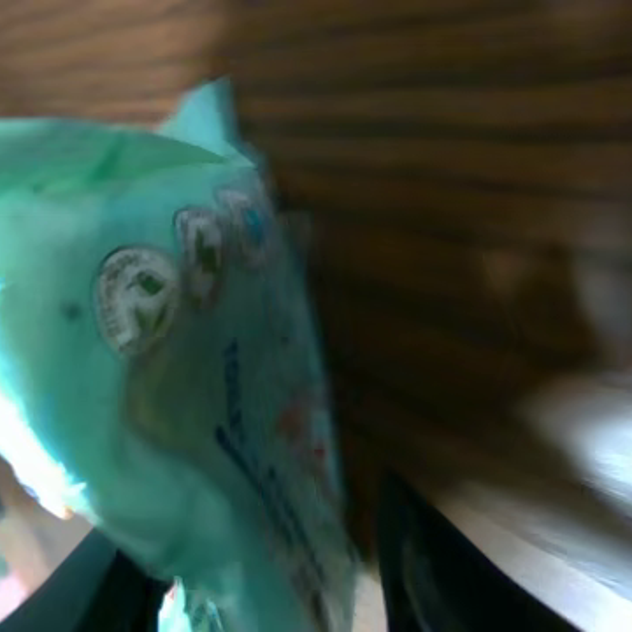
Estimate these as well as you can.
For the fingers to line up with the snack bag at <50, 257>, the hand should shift 2.1 centimetres left.
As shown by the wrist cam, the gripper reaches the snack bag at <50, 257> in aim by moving up.
